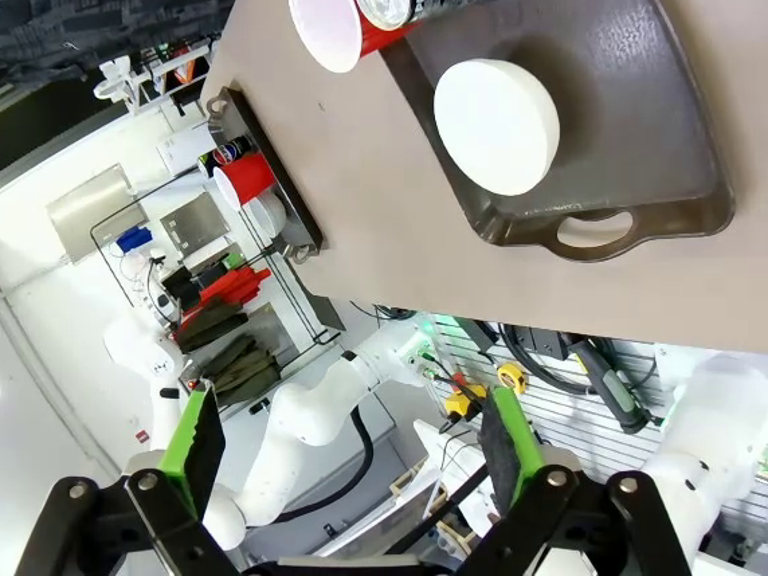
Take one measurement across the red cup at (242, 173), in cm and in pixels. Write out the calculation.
True span ~ 8.1 cm
Opposite edges: (236, 161), (253, 197)
Span in the image = sqrt((253 - 236)**2 + (197 - 161)**2) = 40 px
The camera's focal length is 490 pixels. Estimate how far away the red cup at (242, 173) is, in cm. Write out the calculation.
Distance from the camera = focal length * true span / span in the image = 490 * 8.1 / 40 = 99.2 cm
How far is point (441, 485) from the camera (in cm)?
139.9
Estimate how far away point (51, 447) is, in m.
3.21
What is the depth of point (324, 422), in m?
1.03
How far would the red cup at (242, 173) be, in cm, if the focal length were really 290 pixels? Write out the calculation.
Distance from the camera = focal length * true span / span in the image = 290 * 8.1 / 40 = 58.7 cm
